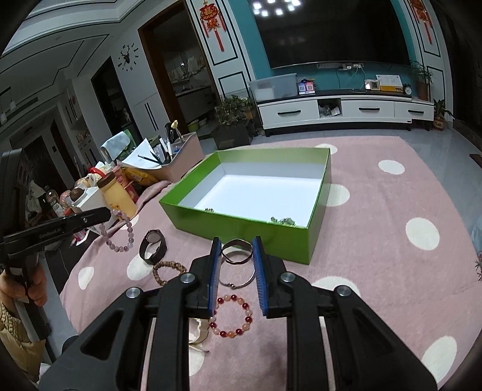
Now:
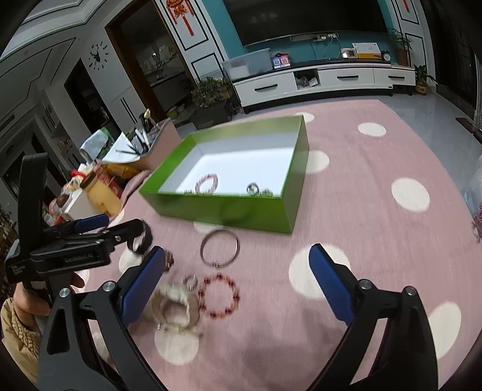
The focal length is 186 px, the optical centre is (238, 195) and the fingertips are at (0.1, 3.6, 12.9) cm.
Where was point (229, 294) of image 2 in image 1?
[242, 315]
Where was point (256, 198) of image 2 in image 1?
[278, 225]
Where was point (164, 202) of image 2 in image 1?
[183, 215]
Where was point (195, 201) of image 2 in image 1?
[216, 220]
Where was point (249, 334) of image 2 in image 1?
[258, 355]
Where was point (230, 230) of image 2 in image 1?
[248, 253]
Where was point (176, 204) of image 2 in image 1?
[194, 219]
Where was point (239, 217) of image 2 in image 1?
[259, 241]
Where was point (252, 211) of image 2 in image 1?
[272, 237]
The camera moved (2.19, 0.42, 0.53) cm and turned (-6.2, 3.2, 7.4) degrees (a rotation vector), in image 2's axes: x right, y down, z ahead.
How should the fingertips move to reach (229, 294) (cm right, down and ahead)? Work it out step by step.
Same point in image 1: (242, 315)
Lens distortion: too large to triangulate
Depth ≈ 20.2 cm
Right of the camera ≈ -1.0 cm
Down from the camera ≈ 12.1 cm
Offset = (right, down, depth) - fingertips = (-1.0, 12.1, 20.2) - (0.1, 3.6, 12.9) = (-1.1, 8.5, 7.3) cm
Would closing now pinch that exact spot? no
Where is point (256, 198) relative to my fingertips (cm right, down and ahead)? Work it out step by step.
Same point in image 1: (278, 225)
Lens distortion: too large to triangulate
Depth ≈ 19.9 cm
Right of the camera = (x - centre x) × depth / focal length = (256 - 238) × 19.9 / 186 = 1.9 cm
Down from the camera = (y - centre y) × depth / focal length = (198 - 195) × 19.9 / 186 = 0.3 cm
Offset = (right, down, depth) - fingertips = (1.9, 0.3, 19.9) - (0.1, 3.6, 12.9) = (1.8, -3.3, 7.0) cm
Would closing now pinch that exact spot? no
